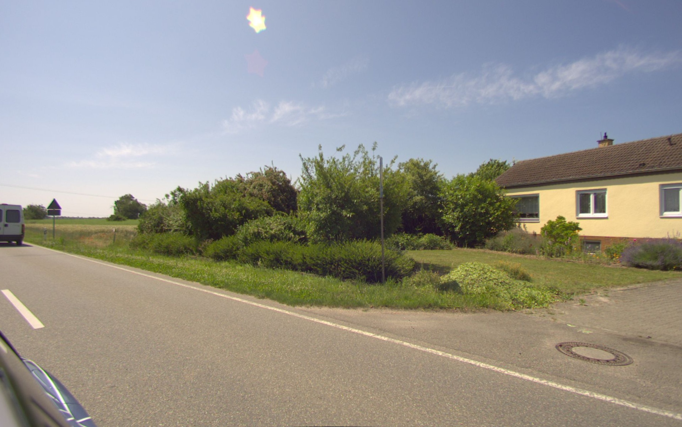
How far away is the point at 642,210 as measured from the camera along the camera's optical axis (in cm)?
1569

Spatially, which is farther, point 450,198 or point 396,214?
point 450,198

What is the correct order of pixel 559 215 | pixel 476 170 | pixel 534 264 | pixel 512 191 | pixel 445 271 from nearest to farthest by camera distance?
pixel 445 271
pixel 534 264
pixel 559 215
pixel 512 191
pixel 476 170

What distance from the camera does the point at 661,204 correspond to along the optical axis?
1509 cm

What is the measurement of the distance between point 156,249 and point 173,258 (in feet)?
5.38

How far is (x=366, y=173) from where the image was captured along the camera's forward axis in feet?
35.5

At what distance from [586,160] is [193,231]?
20769mm

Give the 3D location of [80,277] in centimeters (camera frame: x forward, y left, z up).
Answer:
(945, 680, -169)

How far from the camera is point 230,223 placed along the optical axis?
14276 mm

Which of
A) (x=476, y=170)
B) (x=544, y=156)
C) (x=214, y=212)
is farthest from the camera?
(x=476, y=170)

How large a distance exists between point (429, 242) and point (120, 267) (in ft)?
44.6

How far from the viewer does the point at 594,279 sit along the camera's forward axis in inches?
352

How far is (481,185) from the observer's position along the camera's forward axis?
19361 mm

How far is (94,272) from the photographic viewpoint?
35.3 feet

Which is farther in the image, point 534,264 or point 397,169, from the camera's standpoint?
point 534,264

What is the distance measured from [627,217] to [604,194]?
1680 millimetres

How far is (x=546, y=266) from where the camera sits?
37.9ft

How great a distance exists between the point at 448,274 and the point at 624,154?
48.7 feet

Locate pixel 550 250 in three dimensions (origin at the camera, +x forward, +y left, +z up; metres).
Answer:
(16.58, -10.05, -1.74)

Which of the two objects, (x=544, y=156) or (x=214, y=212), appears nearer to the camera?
(x=214, y=212)

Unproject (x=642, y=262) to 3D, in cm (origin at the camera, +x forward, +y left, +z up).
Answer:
(1116, -964, -152)

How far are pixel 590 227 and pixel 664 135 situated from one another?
5666 mm

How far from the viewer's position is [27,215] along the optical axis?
68.4 ft
